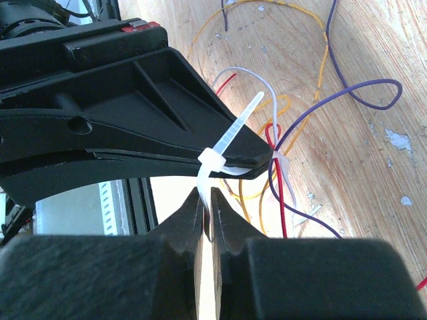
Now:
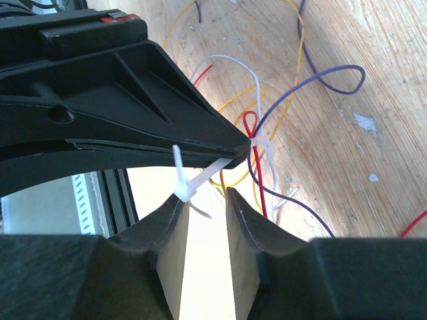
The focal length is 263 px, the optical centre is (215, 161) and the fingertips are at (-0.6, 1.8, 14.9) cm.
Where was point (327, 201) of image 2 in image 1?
[352, 222]
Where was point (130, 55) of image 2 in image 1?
[150, 63]
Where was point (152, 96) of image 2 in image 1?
[171, 104]
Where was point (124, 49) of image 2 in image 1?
[143, 57]
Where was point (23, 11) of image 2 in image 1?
[52, 25]
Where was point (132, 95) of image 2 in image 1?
[151, 104]
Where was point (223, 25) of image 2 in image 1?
[250, 33]
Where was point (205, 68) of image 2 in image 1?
[229, 76]
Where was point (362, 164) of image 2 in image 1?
[393, 185]
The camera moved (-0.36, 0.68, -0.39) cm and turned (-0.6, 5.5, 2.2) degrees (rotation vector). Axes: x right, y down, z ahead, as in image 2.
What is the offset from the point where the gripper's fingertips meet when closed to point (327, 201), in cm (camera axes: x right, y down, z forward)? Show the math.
Match in image 1: (352, 222)
Lens distortion: small
Corrected for the turn = (352, 222) rotated by (0.6, -5.5, -2.2) degrees = (323, 212)
Shift in y = 212 - 201 = 11 px
Pixels from centre = 212 - 161 = 51 px
Depth = (focal length * move down - pixels from centre * move ahead) / shift = (263 * 0.68 - 51 * (-0.39)) / 11 = (178.84 - (-19.89)) / 11 = 198.73 / 11 = 18.1 cm
Right of the camera = (x - centre x) * depth / focal length = (327 - 215) * 18.1 / 263 = 7.7 cm
Down from the camera = (y - centre y) * depth / focal length = (201 - 161) * 18.1 / 263 = 2.8 cm
From the fingertips = (right, down, depth) - fingertips = (7.7, 2.8, 18.1) - (-0.6, 1.8, 14.9) = (8.3, 1.0, 3.2) cm
Between the fingers? no
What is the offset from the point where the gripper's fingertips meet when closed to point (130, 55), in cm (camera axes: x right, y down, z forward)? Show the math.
Match in image 1: (150, 63)
Lens distortion: too large to triangulate
Estimated depth ≈ 13.4 cm
Right of the camera = (x - centre x) * depth / focal length = (130 - 215) * 13.4 / 263 = -4.3 cm
Down from the camera = (y - centre y) * depth / focal length = (55 - 161) * 13.4 / 263 = -5.4 cm
From the fingertips = (right, down, depth) - fingertips = (-4.3, -5.4, 13.4) - (-0.6, 1.8, 14.9) = (-3.7, -7.2, -1.5) cm
Between the fingers? no
